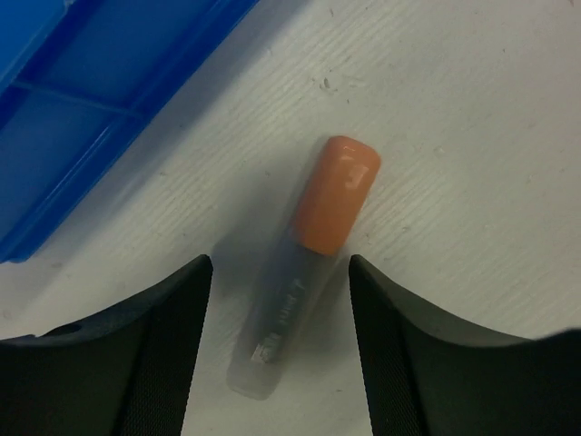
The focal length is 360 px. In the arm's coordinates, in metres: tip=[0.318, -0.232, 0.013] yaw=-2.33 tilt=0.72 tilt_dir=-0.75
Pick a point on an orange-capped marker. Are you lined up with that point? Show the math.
Orange-capped marker: at (331, 194)
Going straight down, the gripper lands at: (277, 275)
Error right in the picture ≈ 0.023 m
Error up in the picture ≈ 0.035 m
Picture right, in the arm's axes = (cos(yaw), sin(yaw)) = (cos(-2.33), sin(-2.33)) = (-0.688, -0.725)
Picture up, in the arm's axes = (-sin(yaw), cos(yaw)) = (0.725, -0.688)
Move = error right × picture right + error up × picture up = 0.023 × (-0.688, -0.725) + 0.035 × (0.725, -0.688) = (0.010, -0.041) m
Goal = tip + move = (0.318, -0.232) + (0.010, -0.041) = (0.328, -0.273) m
Length of the move = √(0.010² + (-0.041)²) = 0.042 m
Lined up (within 0.02 m)? 0.042 ≥ 0.02, so no
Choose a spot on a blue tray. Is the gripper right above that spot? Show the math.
Blue tray: at (82, 136)
Going straight down, the gripper lands at: (277, 275)
Error right in the picture ≈ -0.062 m
Error up in the picture ≈ 0.055 m
Picture right, in the arm's axes = (cos(yaw), sin(yaw)) = (cos(-2.33), sin(-2.33)) = (-0.688, -0.725)
Picture up, in the arm's axes = (-sin(yaw), cos(yaw)) = (0.725, -0.688)
Move = error right × picture right + error up × picture up = -0.062 × (-0.688, -0.725) + 0.055 × (0.725, -0.688) = (0.083, 0.007) m
Goal = tip + move = (0.318, -0.232) + (0.083, 0.007) = (0.401, -0.225) m
Length of the move = √(0.083² + 0.007²) = 0.083 m
Lined up (within 0.02 m)? 0.083 ≥ 0.02, so no
